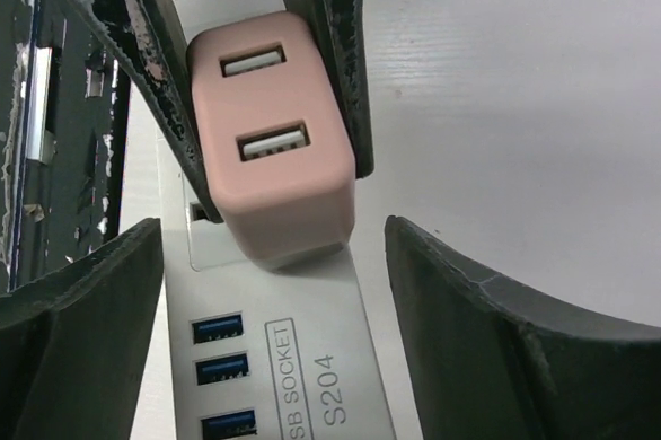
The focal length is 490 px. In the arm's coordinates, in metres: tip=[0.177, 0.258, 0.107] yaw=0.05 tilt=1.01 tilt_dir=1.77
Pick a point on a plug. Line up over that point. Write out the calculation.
Plug: at (274, 148)
Going straight down, the gripper lands at: (321, 224)
Error right in the picture ≈ 0.016 m (measured in the arm's xy plane; from this camera angle, the point appears left of the landing spot)
Error up in the picture ≈ 0.014 m
Picture right, in the arm's axes = (cos(yaw), sin(yaw)) = (cos(0.05), sin(0.05)) = (0.999, 0.050)
Picture up, in the arm's axes = (-sin(yaw), cos(yaw)) = (-0.050, 0.999)
Move = error right × picture right + error up × picture up = 0.016 × (0.999, 0.050) + 0.014 × (-0.050, 0.999) = (0.015, 0.015) m
Goal = tip + move = (0.177, 0.258) + (0.015, 0.015) = (0.192, 0.273) m
Length of the move = √(0.015² + 0.015²) = 0.021 m
Lined up before the move (within 0.02 m)? 0.021 ≥ 0.02, so no
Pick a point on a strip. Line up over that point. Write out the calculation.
Strip: at (300, 351)
Going straight down, the gripper lands at: (321, 224)
Error right in the picture ≈ 0.014 m (measured in the arm's xy plane; from this camera angle, the point appears left of the landing spot)
Error up in the picture ≈ -0.029 m
Picture right, in the arm's axes = (cos(yaw), sin(yaw)) = (cos(0.05), sin(0.05)) = (0.999, 0.050)
Picture up, in the arm's axes = (-sin(yaw), cos(yaw)) = (-0.050, 0.999)
Move = error right × picture right + error up × picture up = 0.014 × (0.999, 0.050) + (-0.029) × (-0.050, 0.999) = (0.015, -0.028) m
Goal = tip + move = (0.177, 0.258) + (0.015, -0.028) = (0.192, 0.230) m
Length of the move = √(0.015² + (-0.028)²) = 0.032 m
Lined up before the move (within 0.02 m)? 0.032 ≥ 0.02, so no
